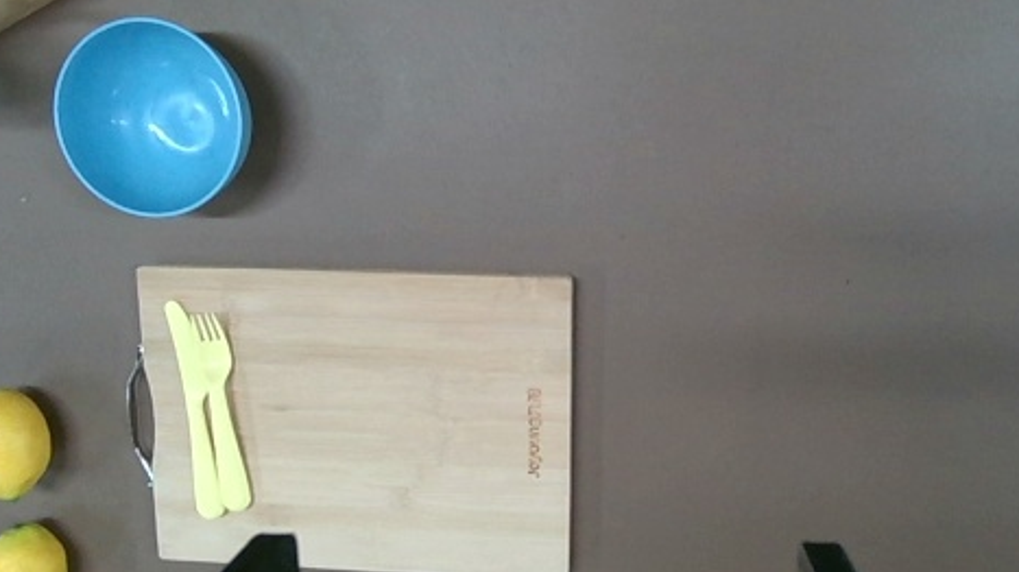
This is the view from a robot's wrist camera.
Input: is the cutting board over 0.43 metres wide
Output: No.
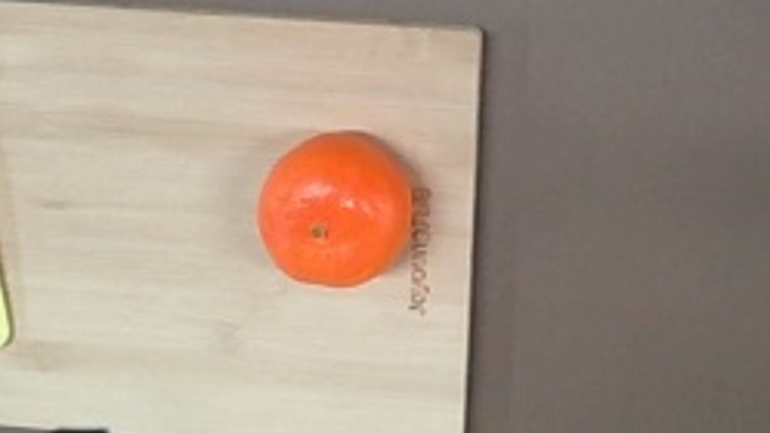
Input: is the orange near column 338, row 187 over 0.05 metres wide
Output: Yes.
